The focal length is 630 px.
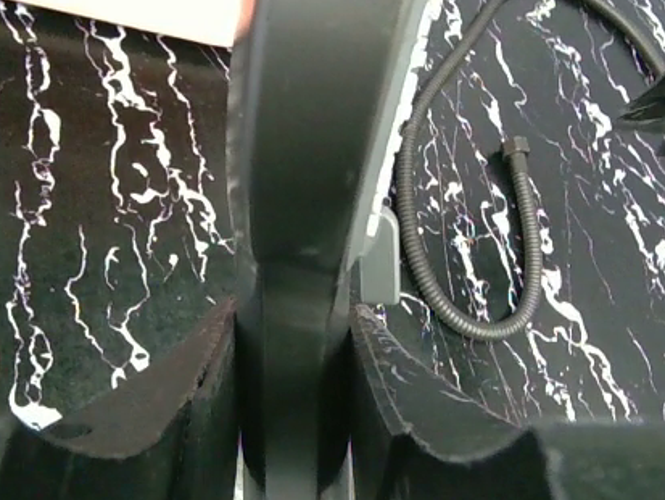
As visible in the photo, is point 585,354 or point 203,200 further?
point 585,354

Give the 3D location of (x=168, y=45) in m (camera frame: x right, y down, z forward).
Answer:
(-0.124, -0.154, 0.463)

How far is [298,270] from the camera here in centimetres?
9.4

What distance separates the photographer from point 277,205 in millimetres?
85

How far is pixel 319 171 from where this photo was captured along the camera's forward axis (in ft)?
0.27

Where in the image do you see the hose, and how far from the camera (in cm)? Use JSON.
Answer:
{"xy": [482, 329], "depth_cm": 46.2}

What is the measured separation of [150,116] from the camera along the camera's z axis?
435 mm

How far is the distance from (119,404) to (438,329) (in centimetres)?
39.0

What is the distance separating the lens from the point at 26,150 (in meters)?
0.39

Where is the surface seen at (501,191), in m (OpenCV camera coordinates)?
(0.141, -0.050, 0.533)

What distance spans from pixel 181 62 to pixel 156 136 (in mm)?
69

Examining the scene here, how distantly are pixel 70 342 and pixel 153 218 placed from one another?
0.10 metres

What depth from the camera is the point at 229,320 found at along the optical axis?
4.88 inches

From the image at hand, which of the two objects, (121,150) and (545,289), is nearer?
(121,150)

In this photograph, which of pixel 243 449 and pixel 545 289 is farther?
pixel 545 289

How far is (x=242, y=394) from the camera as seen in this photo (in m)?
0.10

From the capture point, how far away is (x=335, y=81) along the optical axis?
74mm

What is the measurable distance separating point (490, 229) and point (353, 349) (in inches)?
16.51
